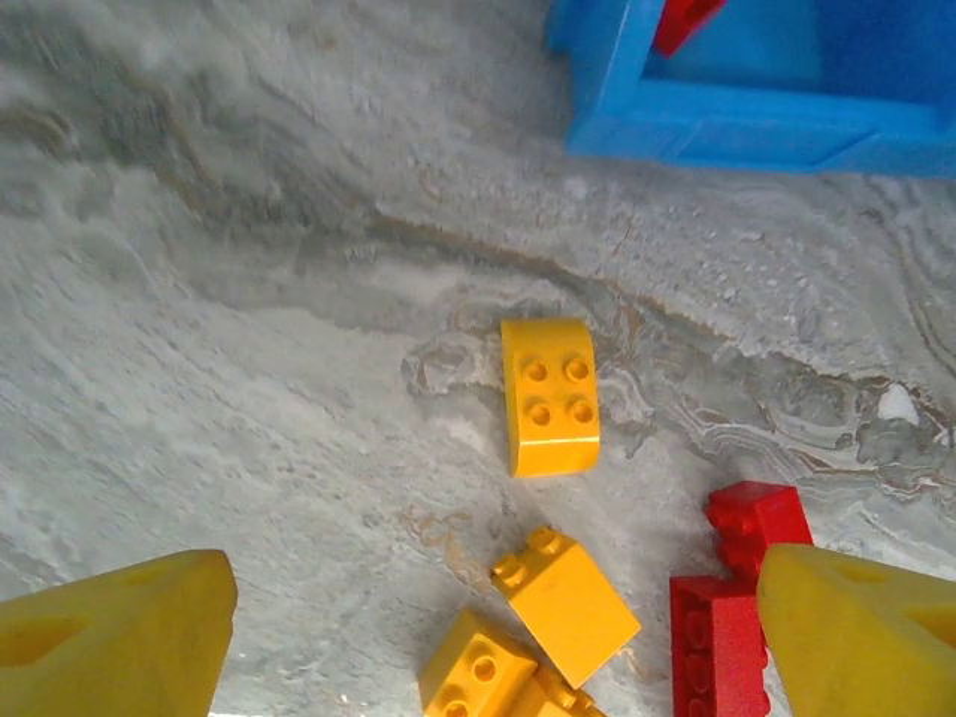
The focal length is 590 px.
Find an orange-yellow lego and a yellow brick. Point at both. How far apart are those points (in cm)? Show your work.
Orange-yellow lego: at (480, 668), depth ~ 19.4 cm
Yellow brick: at (545, 351), depth ~ 22.2 cm
Offset across the image ~ 10.9 cm
Depth offset = 22.2 - 19.4 = 2.8 cm
Distance = sqrt(offset across the image**2 + depth offset**2) = sqrt(10.9**2 + 2.8**2) = 11.3 cm
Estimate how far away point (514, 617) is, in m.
0.225
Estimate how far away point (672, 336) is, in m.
0.252
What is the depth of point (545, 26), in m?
0.259
